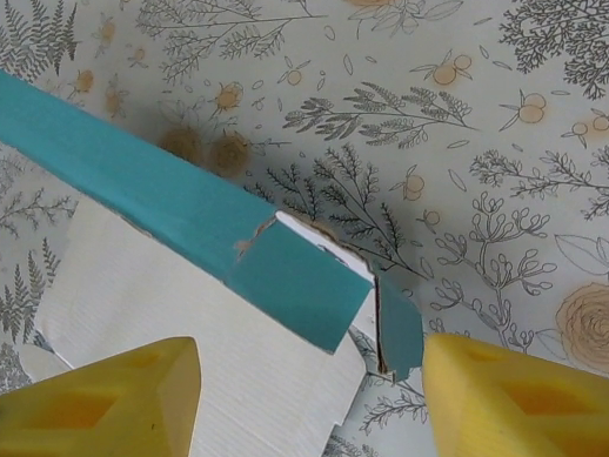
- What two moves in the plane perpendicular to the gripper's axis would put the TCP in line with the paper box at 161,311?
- 9.5 cm left, then 13.4 cm down
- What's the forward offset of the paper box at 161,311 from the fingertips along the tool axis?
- 16.9 cm
